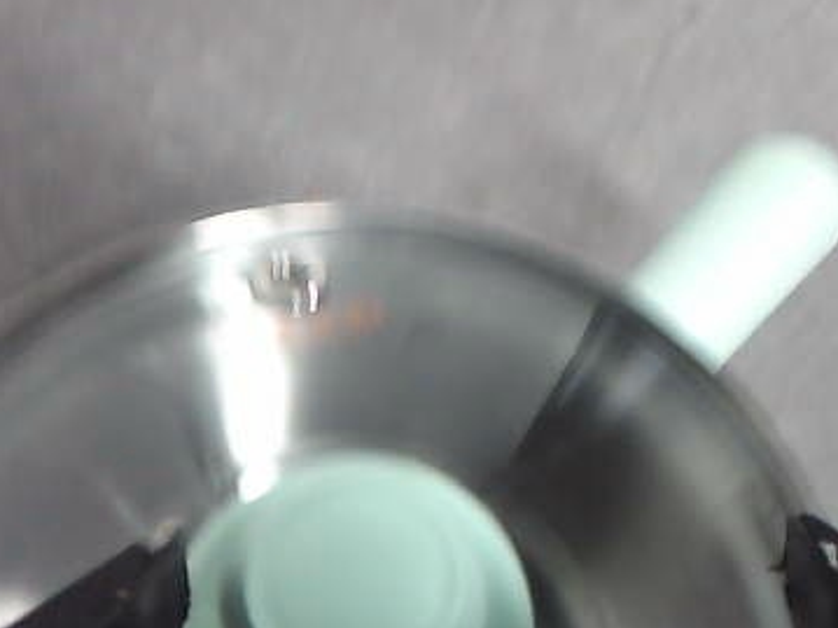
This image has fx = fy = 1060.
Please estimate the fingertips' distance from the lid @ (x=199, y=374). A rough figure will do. Around 3 in.
